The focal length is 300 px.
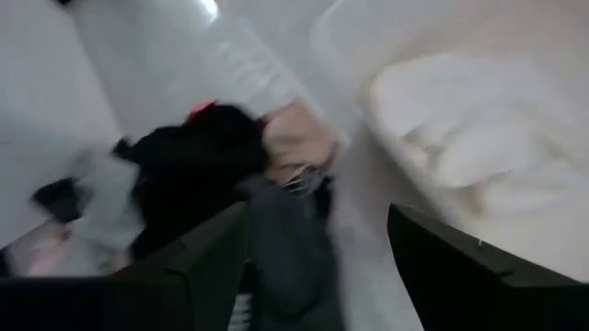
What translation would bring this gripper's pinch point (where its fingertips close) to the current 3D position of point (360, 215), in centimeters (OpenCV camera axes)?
(7.4, 4.7, 26.9)

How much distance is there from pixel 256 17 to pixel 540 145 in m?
0.42

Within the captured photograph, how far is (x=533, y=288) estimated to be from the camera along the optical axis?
0.05 m

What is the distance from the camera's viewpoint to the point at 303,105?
400 mm

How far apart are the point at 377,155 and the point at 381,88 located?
0.301 ft

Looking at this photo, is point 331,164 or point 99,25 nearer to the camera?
point 331,164

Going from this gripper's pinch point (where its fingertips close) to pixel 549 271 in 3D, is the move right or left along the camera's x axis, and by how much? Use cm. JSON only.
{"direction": "right", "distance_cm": 4.2}

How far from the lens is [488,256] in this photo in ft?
0.22

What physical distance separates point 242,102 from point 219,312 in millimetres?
392

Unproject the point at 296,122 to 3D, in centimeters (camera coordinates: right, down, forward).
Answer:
(0.5, -5.4, 39.9)

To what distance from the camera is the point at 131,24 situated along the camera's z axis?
1.691 ft

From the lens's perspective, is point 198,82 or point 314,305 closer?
point 314,305

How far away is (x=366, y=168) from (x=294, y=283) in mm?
185

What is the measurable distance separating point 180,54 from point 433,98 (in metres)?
0.39

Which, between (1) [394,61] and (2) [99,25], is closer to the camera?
(1) [394,61]

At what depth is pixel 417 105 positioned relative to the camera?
348 mm

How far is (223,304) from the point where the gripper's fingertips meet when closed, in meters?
0.05

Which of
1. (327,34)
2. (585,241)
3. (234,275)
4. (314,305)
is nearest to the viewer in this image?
(234,275)

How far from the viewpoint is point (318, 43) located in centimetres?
44.1

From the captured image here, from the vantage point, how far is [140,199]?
1.114ft

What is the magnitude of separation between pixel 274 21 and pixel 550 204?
0.44 meters

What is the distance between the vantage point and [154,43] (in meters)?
0.49

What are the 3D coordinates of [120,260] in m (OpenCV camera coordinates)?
(-0.192, 0.108, 0.328)

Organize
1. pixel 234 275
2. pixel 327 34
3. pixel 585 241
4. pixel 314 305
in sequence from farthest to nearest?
pixel 327 34
pixel 585 241
pixel 314 305
pixel 234 275

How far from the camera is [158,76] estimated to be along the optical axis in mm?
478

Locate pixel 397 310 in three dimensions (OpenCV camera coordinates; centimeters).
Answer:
(12.1, 17.2, 34.7)

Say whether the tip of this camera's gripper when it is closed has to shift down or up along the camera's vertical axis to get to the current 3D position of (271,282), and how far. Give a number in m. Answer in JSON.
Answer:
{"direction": "down", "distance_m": 0.088}
